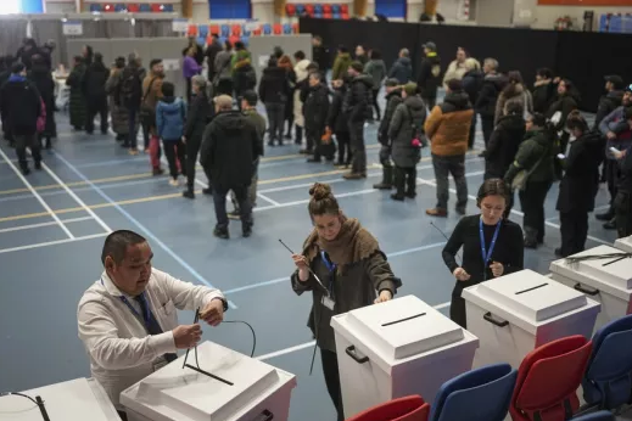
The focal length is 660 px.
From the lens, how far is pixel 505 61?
58.6 feet

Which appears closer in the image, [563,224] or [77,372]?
[77,372]

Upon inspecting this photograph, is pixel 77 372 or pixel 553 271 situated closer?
pixel 553 271

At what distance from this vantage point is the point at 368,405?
3.14 meters

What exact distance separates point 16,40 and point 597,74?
44.5ft

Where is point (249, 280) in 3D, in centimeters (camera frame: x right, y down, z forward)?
(-66, 69, 653)

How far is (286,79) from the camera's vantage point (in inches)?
453

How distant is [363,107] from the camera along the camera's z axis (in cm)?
953

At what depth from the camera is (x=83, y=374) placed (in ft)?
16.0

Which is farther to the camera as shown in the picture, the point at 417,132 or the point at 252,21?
the point at 252,21

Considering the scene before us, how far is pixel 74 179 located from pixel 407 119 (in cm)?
518

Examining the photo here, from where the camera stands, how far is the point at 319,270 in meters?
3.73

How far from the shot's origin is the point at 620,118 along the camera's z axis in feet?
27.1

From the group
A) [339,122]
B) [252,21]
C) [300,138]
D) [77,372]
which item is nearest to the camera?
[77,372]

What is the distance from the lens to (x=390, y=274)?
356cm

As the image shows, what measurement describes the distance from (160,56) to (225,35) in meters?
7.25

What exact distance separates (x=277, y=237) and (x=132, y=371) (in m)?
4.85

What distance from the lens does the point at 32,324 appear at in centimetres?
563

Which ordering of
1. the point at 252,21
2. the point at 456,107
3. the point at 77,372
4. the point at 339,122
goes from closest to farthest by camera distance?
the point at 77,372 < the point at 456,107 < the point at 339,122 < the point at 252,21

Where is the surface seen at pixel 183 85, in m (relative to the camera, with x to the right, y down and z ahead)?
(-3.28, -3.09, 16.24)

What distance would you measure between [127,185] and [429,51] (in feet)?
23.7

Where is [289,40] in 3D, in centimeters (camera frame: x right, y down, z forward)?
(-75, -475, 1835)

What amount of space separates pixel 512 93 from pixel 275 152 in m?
4.37
